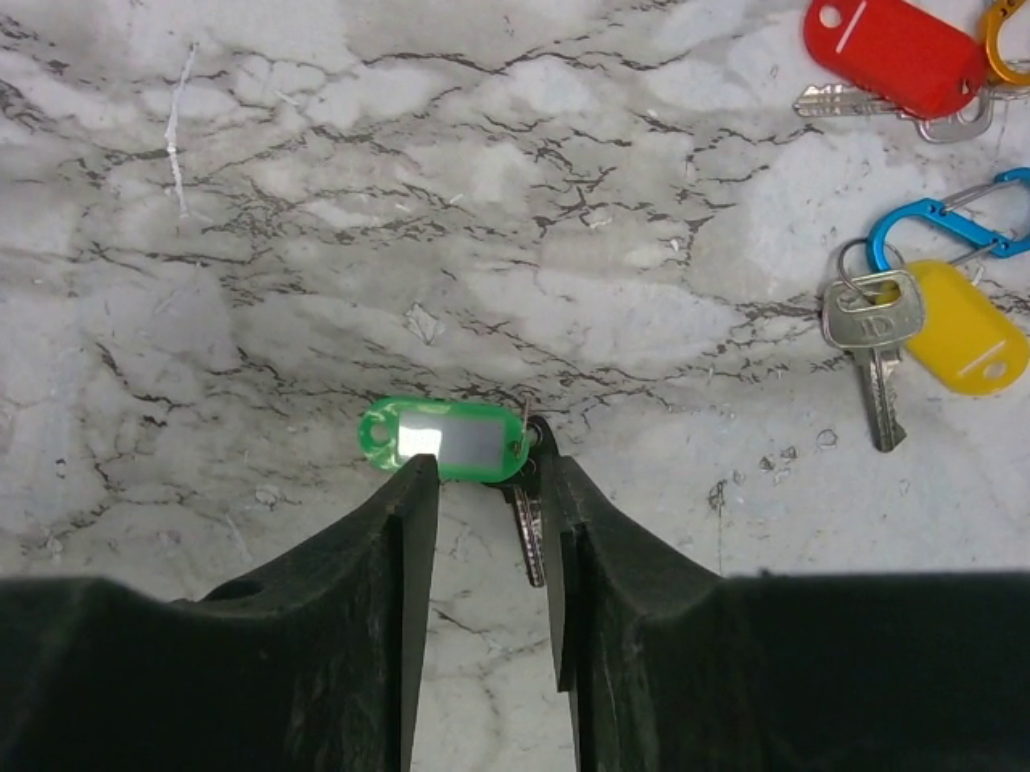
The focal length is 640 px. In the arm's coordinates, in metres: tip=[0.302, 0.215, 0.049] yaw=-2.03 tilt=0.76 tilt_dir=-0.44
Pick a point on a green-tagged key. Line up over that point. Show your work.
Green-tagged key: at (477, 443)
Spot straight below the gripper: (493, 440)
Offset right in the picture ≈ -0.005 m
Offset up in the picture ≈ 0.000 m
Picture right, in the arm's axes = (cos(yaw), sin(yaw)) = (cos(-2.03), sin(-2.03)) = (-0.443, -0.896)
Picture up, in the arm's axes = (-sin(yaw), cos(yaw)) = (0.896, -0.443)
Move = offset right × picture right + offset up × picture up = -0.005 × (-0.443, -0.896) + 0.000 × (0.896, -0.443) = (0.002, 0.004) m
Target = tip + move = (0.302, 0.215) + (0.002, 0.004) = (0.304, 0.219) m
Distance to move = √(0.002² + 0.004²) = 0.004 m
Lined up to begin with (within 0.02 m)? 0.004 < 0.02, so yes
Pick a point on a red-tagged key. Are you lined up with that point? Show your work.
Red-tagged key: at (889, 47)
Spot straight below the gripper: (493, 440)
Offset right in the picture ≈ 0.104 m
Offset up in the picture ≈ 0.104 m
Picture right, in the arm's axes = (cos(yaw), sin(yaw)) = (cos(-2.03), sin(-2.03)) = (-0.443, -0.896)
Picture up, in the arm's axes = (-sin(yaw), cos(yaw)) = (0.896, -0.443)
Move = offset right × picture right + offset up × picture up = 0.104 × (-0.443, -0.896) + 0.104 × (0.896, -0.443) = (0.047, -0.139) m
Target = tip + move = (0.302, 0.215) + (0.047, -0.139) = (0.349, 0.076) m
Distance to move = √(0.047² + (-0.139)²) = 0.147 m
Lined up (within 0.02 m)? 0.147 ≥ 0.02, so no
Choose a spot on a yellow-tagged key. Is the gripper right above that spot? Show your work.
Yellow-tagged key: at (971, 346)
Spot straight below the gripper: (493, 440)
Offset right in the picture ≈ 0.131 m
Offset up in the picture ≈ 0.026 m
Picture right, in the arm's axes = (cos(yaw), sin(yaw)) = (cos(-2.03), sin(-2.03)) = (-0.443, -0.896)
Picture up, in the arm's axes = (-sin(yaw), cos(yaw)) = (0.896, -0.443)
Move = offset right × picture right + offset up × picture up = 0.131 × (-0.443, -0.896) + 0.026 × (0.896, -0.443) = (-0.035, -0.129) m
Target = tip + move = (0.302, 0.215) + (-0.035, -0.129) = (0.267, 0.086) m
Distance to move = √((-0.035)² + (-0.129)²) = 0.134 m
Lined up (within 0.02 m)? 0.134 ≥ 0.02, so no
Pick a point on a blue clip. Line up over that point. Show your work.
Blue clip: at (988, 242)
Spot straight below the gripper: (493, 440)
Offset right in the picture ≈ 0.135 m
Offset up in the picture ≈ 0.054 m
Picture right, in the arm's axes = (cos(yaw), sin(yaw)) = (cos(-2.03), sin(-2.03)) = (-0.443, -0.896)
Picture up, in the arm's axes = (-sin(yaw), cos(yaw)) = (0.896, -0.443)
Move = offset right × picture right + offset up × picture up = 0.135 × (-0.443, -0.896) + 0.054 × (0.896, -0.443) = (-0.011, -0.145) m
Target = tip + move = (0.302, 0.215) + (-0.011, -0.145) = (0.291, 0.070) m
Distance to move = √((-0.011)² + (-0.145)²) = 0.145 m
Lined up to begin with (within 0.02 m)? 0.145 ≥ 0.02, so no
